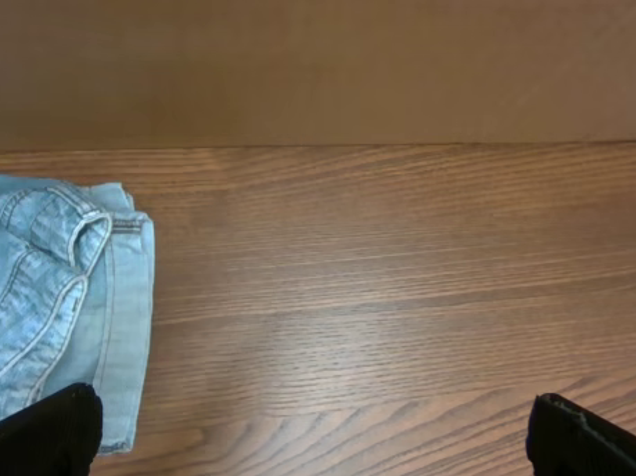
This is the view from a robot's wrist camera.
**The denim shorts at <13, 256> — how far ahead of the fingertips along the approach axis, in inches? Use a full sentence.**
Counting only the direction the gripper points, the denim shorts at <13, 256> is ahead of the jaw tips by 8.5 inches.

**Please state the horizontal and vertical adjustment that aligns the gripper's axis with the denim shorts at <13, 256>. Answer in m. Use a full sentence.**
To center the denim shorts at <13, 256> on the tool axis, the gripper moves 0.220 meters to the left and 0.074 meters down.

